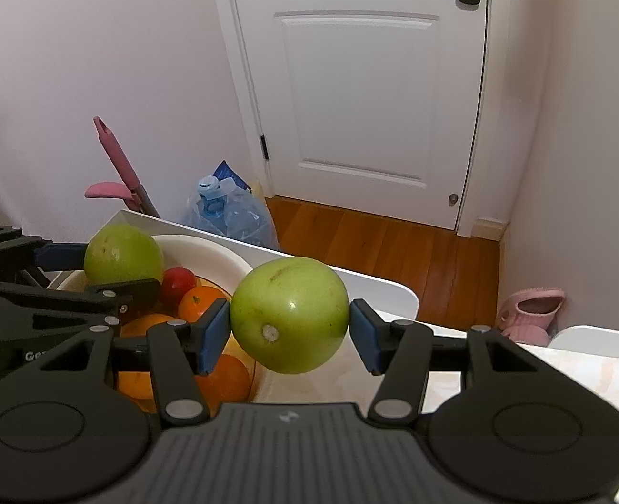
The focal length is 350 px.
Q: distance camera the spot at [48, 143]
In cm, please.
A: Approximately 57.6 cm.
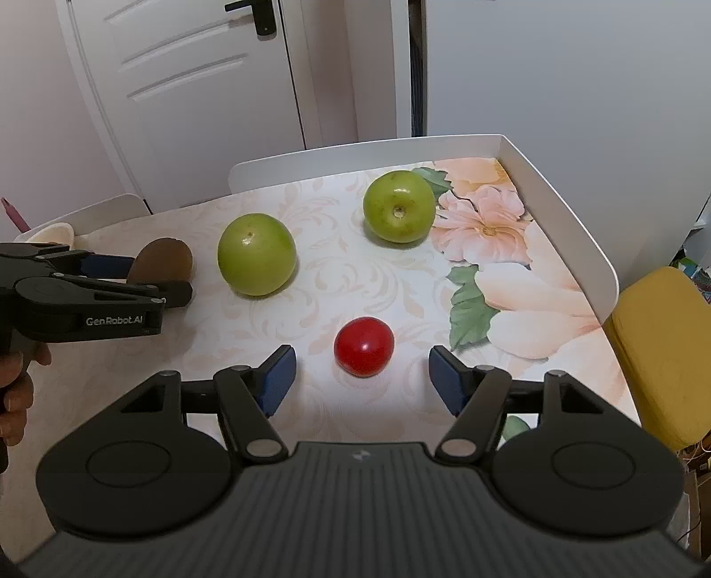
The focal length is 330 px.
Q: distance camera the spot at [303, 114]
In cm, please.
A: Approximately 106.7 cm.
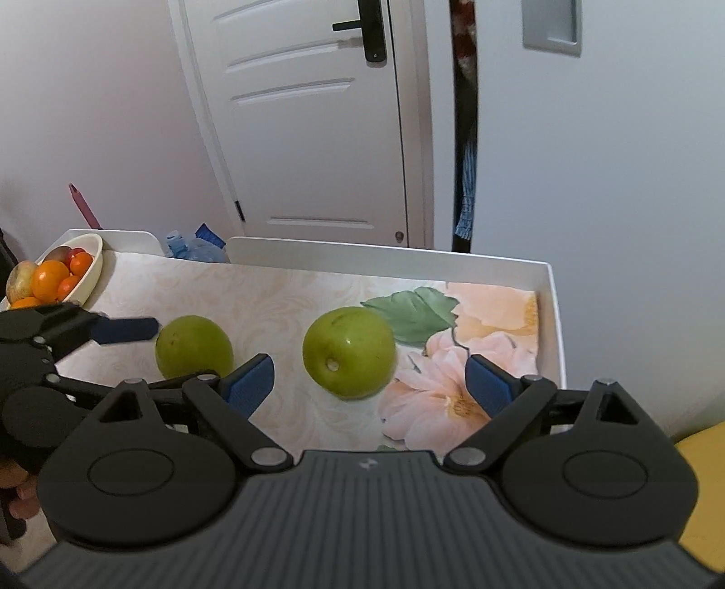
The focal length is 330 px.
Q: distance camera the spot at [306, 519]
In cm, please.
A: Approximately 4.1 cm.
